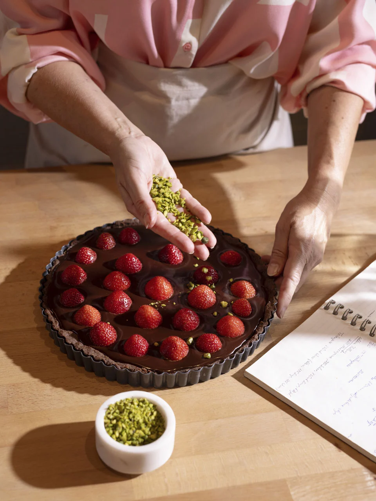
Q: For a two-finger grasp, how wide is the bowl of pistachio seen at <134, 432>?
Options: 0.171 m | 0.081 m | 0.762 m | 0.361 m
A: 0.081 m
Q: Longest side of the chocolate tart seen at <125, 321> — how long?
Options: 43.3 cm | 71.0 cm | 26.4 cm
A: 26.4 cm
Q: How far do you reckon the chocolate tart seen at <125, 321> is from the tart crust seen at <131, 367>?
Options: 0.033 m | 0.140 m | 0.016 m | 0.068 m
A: 0.068 m
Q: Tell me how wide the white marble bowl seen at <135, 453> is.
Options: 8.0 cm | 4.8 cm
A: 8.0 cm
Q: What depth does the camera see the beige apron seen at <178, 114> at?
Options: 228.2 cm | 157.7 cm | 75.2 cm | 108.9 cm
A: 108.9 cm
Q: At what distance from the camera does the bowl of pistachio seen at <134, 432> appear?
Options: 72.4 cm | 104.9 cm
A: 72.4 cm
